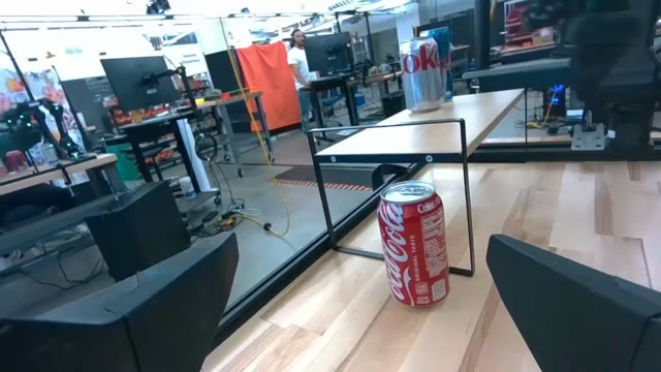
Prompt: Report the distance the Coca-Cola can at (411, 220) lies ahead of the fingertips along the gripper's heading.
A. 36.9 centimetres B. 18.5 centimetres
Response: B

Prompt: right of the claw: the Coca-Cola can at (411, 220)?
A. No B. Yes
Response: B

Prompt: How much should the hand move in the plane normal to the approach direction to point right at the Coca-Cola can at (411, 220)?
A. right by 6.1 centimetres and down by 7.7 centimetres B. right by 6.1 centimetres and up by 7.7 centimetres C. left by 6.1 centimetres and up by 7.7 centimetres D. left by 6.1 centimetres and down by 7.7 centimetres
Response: A

